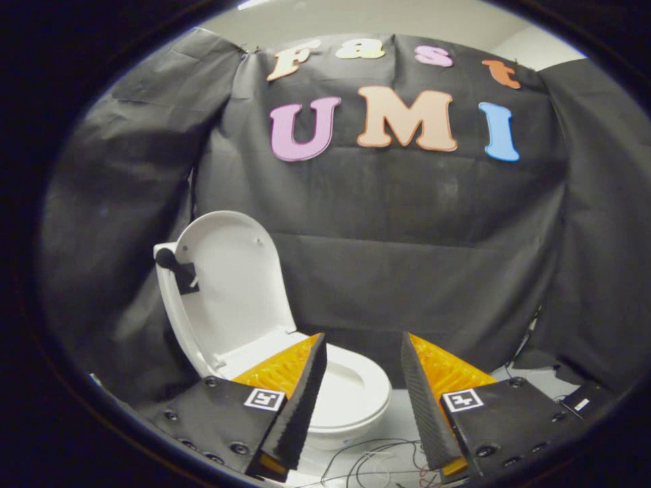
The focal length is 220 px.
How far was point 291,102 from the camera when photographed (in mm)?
706

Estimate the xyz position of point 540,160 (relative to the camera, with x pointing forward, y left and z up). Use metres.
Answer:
(0.480, -0.774, 0.390)

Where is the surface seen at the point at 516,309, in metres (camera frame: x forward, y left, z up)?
(0.597, -0.735, -0.298)

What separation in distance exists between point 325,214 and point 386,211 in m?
0.203

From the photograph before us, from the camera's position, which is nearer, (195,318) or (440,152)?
(195,318)

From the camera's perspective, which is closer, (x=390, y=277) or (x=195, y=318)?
(x=195, y=318)

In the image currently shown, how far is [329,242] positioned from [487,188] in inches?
22.92

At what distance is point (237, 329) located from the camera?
535mm

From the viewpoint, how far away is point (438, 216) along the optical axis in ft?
2.083

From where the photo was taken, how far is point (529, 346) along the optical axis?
1.929 ft

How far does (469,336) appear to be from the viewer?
65.3 cm

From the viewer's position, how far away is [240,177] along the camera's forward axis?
80.4cm

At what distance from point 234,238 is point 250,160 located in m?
0.440

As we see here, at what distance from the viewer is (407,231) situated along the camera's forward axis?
66.9cm

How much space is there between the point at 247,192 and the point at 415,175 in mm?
609

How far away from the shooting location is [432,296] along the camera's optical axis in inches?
26.75

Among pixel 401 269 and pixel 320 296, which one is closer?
pixel 401 269

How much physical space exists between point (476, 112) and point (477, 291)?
0.765 m

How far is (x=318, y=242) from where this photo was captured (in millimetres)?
752

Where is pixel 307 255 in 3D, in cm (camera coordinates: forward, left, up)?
(76.7, 6.3, -4.6)

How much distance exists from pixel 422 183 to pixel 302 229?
0.436 meters
